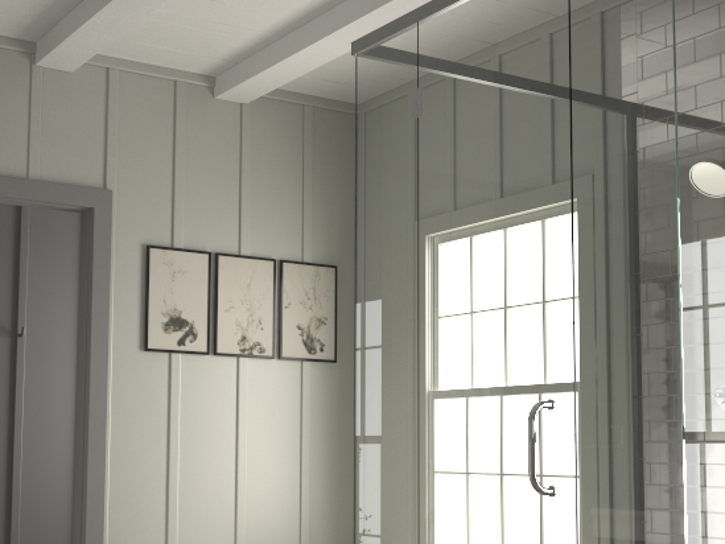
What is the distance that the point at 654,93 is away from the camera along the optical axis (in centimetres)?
269

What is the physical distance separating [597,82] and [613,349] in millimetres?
628

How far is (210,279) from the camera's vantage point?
515 centimetres

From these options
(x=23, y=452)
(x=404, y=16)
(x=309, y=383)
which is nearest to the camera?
(x=404, y=16)

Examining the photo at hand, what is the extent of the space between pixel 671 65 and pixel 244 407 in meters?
2.99

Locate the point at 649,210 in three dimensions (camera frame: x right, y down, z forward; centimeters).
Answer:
(63, -13, 266)

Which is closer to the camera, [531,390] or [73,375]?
[531,390]

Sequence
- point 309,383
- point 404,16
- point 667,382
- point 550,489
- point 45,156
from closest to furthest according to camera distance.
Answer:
point 667,382, point 550,489, point 404,16, point 45,156, point 309,383

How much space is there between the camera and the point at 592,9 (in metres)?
2.87

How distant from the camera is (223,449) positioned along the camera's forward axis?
510 centimetres

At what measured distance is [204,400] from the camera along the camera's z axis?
508 cm

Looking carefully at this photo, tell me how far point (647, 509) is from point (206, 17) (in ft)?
9.24

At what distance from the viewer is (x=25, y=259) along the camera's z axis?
6.01 metres

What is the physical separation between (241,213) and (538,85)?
2520mm

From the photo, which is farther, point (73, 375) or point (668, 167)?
point (73, 375)

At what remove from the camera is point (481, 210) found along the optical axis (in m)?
3.12

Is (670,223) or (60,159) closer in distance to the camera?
(670,223)

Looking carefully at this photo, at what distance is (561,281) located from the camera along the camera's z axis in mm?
2857

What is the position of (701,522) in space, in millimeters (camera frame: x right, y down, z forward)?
(709, 528, 2519)

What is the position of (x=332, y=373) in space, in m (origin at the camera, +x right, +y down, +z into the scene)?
(-0.14, 0.48, 5.49)

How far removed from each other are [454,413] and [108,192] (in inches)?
92.2

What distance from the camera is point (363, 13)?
437cm

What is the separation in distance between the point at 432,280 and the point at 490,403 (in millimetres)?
416
